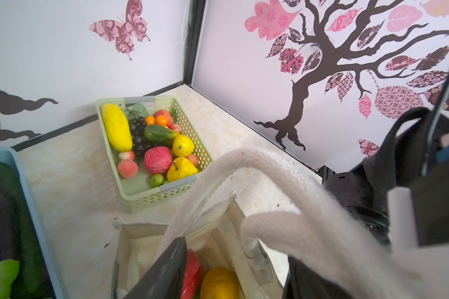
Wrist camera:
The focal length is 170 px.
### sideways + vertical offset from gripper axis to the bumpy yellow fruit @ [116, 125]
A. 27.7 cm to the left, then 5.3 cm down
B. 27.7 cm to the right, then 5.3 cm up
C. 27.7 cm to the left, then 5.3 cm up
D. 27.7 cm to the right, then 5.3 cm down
A.

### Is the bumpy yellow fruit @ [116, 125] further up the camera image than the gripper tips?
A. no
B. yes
B.

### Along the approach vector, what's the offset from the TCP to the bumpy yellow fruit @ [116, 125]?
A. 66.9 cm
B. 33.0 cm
B.

